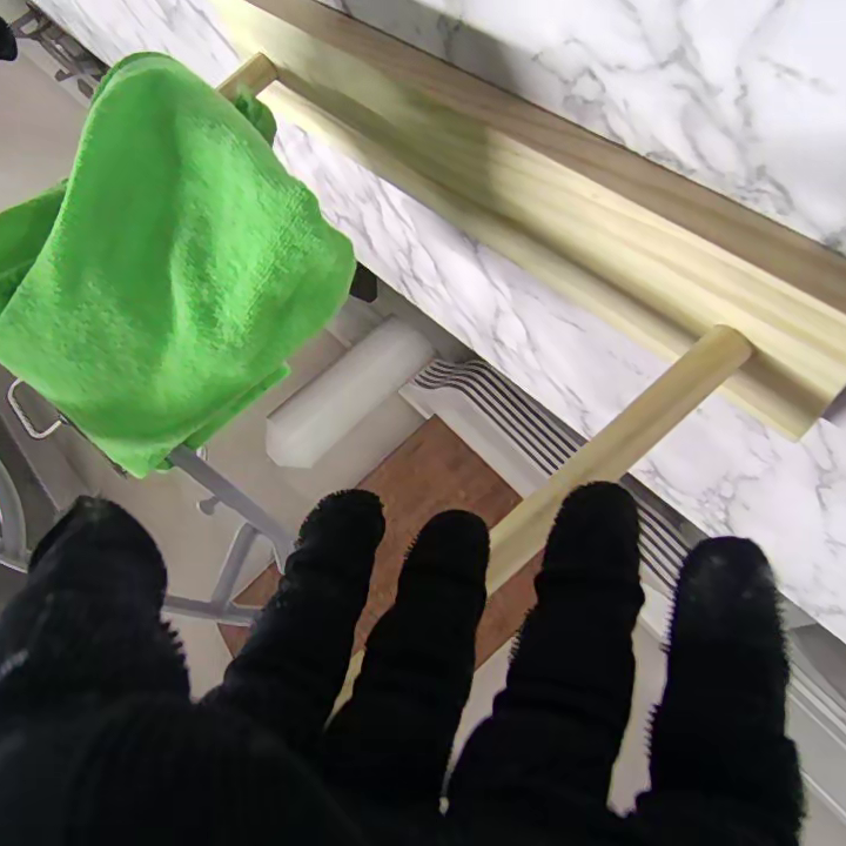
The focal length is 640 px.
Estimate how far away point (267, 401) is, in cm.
55.7
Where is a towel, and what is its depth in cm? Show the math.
Pixel: (143, 286)
Endpoints: (33, 386), (272, 149)
Apparent span = √((272 − 33)² + (386 − 149)²) = 337 px
Actual span ≈ 14.2 cm
Depth = focal length × actual span ÷ apparent span = 640 × 14.2 ÷ 337 = 27.0 cm
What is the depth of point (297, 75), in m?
0.315
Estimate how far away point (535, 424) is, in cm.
48.6
